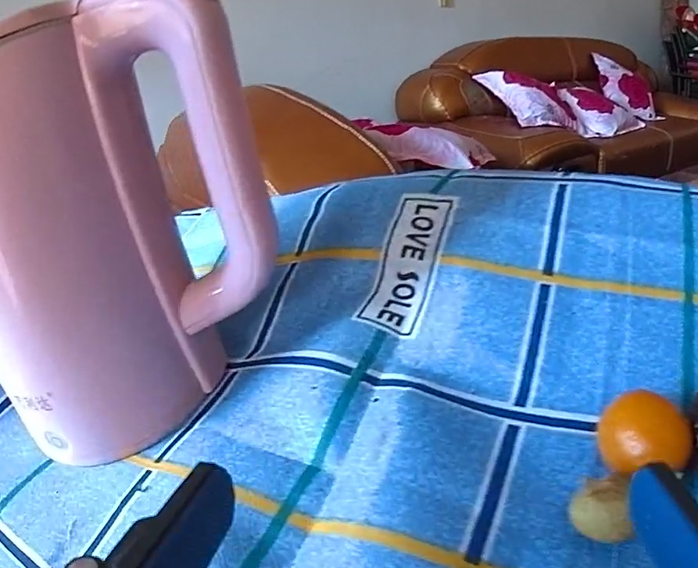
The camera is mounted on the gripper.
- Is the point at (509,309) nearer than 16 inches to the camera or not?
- yes
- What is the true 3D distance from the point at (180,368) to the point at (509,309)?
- 6.7 inches
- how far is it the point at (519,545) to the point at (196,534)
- 4.4 inches
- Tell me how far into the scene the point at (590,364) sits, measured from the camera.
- 7.9 inches
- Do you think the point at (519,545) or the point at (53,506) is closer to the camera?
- the point at (519,545)
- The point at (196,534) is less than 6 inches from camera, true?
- yes
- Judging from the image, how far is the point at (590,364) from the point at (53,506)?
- 10.9 inches
